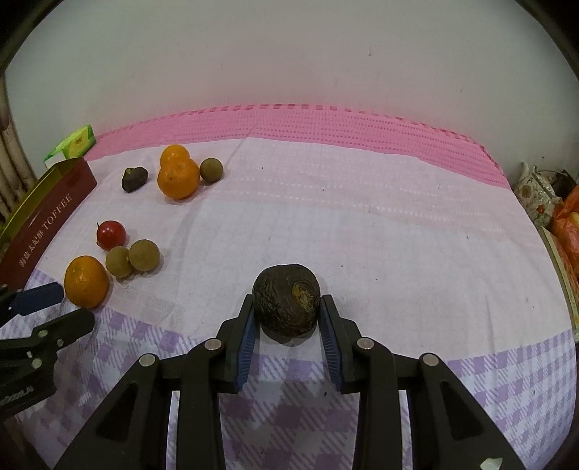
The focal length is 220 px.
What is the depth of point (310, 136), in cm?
27.2
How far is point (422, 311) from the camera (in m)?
0.121
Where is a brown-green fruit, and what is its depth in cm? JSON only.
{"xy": [143, 253], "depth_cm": 12.8}
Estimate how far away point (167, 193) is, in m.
0.179
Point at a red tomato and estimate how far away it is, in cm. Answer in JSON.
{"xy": [111, 234], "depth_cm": 14.3}
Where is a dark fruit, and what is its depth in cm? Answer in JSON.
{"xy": [286, 291], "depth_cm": 10.4}
